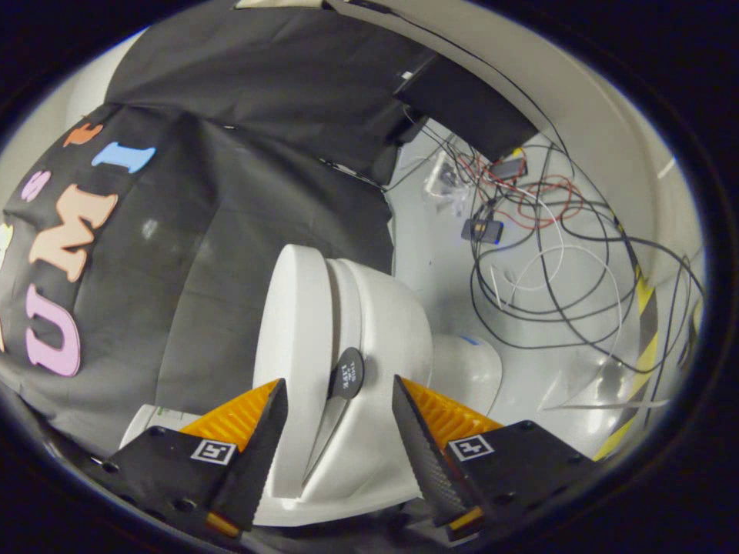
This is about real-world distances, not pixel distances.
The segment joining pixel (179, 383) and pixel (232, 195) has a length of 25.7 inches.
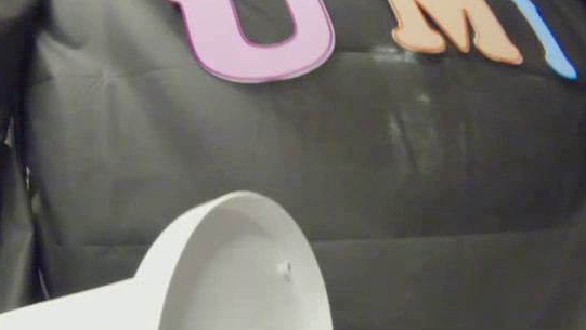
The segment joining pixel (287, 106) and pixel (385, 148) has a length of 7.0 inches.
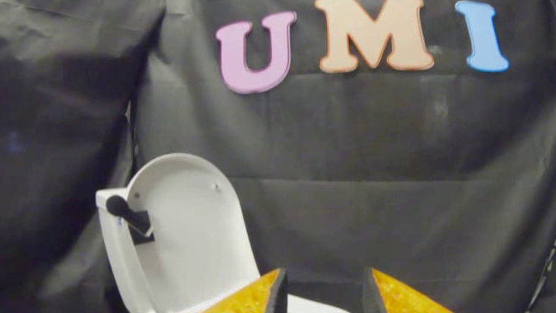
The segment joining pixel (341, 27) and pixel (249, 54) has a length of 12.2 inches.
